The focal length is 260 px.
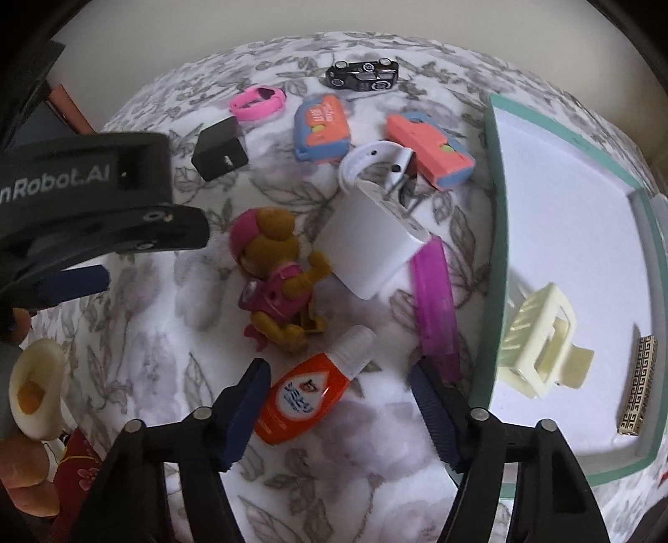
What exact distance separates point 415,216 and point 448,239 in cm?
2.5

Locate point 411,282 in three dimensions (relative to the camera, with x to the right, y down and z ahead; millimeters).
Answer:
(41, -6, 140)

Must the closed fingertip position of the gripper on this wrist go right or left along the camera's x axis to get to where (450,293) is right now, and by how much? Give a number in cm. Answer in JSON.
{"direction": "right", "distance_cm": 5.8}

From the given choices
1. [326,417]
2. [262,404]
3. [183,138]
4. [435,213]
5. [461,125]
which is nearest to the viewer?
[262,404]

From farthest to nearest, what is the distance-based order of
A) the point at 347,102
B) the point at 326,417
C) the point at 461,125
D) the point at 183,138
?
1. the point at 183,138
2. the point at 347,102
3. the point at 461,125
4. the point at 326,417

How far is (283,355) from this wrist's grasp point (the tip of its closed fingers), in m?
0.03

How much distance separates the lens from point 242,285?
15.1cm

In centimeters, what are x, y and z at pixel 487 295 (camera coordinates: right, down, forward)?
(8.6, 0.1, 13.1)

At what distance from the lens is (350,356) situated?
0.387 ft

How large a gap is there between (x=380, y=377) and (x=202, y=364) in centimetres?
10.6

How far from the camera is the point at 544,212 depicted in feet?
0.46

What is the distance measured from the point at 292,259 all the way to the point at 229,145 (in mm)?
119

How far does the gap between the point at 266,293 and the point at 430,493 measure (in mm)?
140

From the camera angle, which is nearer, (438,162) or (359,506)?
(359,506)

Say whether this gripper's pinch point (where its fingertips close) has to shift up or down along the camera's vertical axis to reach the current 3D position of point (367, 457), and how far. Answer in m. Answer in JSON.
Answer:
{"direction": "down", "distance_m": 0.049}

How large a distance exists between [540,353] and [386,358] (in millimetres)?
83

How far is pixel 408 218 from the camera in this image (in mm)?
113

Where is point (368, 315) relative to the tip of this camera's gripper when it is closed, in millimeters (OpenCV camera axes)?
(15, -25, 8)

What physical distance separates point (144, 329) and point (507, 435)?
0.22 meters

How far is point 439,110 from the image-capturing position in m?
0.18

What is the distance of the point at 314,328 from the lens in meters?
0.13

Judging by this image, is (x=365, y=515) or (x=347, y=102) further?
(x=347, y=102)

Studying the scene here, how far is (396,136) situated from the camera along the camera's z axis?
157 mm

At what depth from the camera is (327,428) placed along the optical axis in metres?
0.12

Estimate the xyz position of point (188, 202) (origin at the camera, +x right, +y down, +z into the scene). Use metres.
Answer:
(-0.127, -0.077, 0.181)

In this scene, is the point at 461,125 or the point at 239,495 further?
the point at 461,125

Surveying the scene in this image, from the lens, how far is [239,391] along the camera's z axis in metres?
0.09
